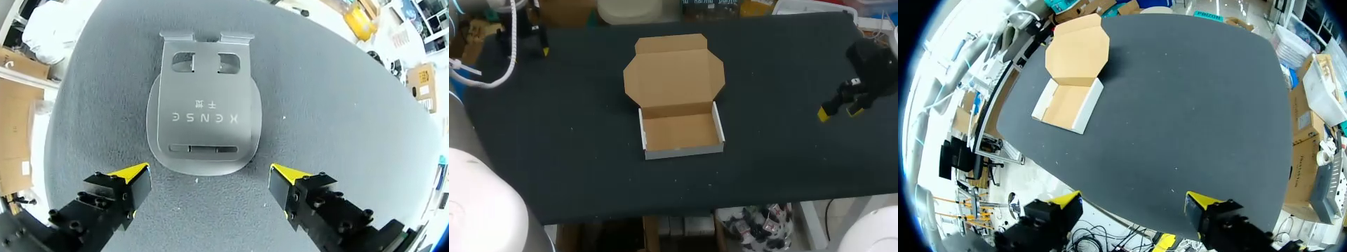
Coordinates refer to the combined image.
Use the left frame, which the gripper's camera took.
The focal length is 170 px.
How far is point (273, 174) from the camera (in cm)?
9.1
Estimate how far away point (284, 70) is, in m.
0.127
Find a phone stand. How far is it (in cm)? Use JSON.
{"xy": [204, 114], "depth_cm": 10.3}
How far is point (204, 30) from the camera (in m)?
0.128
